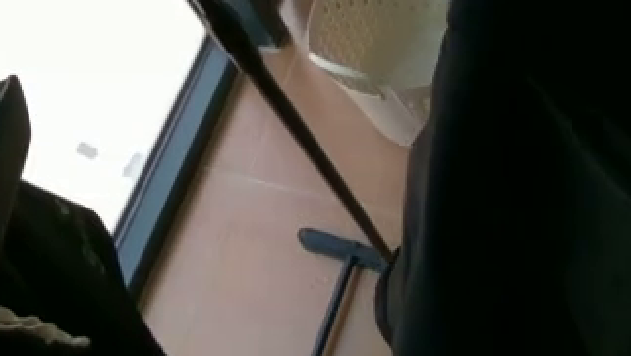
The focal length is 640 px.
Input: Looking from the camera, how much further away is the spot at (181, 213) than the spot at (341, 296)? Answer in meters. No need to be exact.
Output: 0.2
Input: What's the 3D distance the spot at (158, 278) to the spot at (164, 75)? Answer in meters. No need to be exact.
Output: 0.5
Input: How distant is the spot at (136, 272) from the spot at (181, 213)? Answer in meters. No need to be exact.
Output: 0.2
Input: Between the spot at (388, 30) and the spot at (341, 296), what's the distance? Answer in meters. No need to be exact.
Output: 0.6
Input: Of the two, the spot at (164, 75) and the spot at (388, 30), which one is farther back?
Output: spot at (164, 75)
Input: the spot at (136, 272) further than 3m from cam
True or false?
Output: false
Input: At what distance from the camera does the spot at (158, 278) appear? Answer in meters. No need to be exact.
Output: 1.5
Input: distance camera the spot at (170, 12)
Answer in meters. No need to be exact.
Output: 1.6
